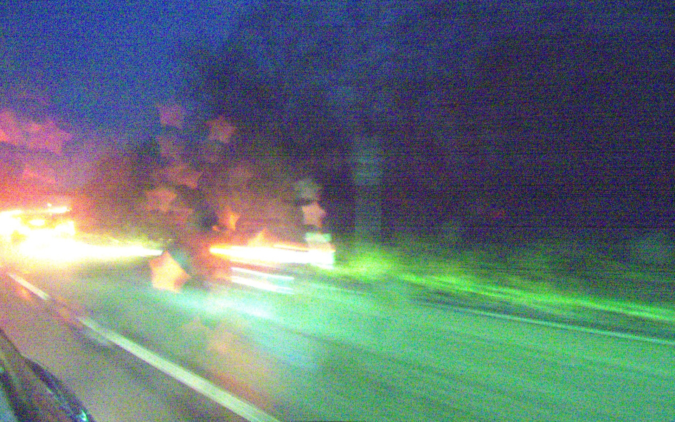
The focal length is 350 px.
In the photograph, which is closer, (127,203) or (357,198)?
(357,198)

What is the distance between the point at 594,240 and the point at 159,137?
145 feet

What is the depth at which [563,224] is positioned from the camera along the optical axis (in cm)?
933

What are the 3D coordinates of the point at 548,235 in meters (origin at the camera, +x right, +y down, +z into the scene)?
(5.56, 0.64, 9.01)

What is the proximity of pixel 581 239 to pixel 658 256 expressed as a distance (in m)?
1.40

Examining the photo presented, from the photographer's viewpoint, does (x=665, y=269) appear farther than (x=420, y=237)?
No

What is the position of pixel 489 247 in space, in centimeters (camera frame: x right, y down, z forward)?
(421, 97, 943)

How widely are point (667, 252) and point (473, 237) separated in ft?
13.3

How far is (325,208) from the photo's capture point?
16107 millimetres

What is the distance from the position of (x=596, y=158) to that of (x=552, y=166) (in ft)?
8.45

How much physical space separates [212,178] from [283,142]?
5.27 m

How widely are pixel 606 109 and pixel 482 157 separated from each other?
3.11m

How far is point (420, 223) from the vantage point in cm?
1168

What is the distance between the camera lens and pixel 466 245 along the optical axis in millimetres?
9985

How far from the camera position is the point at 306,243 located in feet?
15.4

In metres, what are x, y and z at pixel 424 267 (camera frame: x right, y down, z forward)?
(2.52, 1.53, 9.60)

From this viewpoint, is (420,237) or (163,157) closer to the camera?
(420,237)

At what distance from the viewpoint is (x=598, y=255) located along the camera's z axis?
7878 mm

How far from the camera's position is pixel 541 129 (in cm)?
1074

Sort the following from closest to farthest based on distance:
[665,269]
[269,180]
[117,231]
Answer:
[665,269] → [269,180] → [117,231]

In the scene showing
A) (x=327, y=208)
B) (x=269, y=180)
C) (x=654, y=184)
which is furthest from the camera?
(x=269, y=180)

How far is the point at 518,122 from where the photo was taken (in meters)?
9.67

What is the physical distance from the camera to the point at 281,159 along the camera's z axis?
16.7 metres
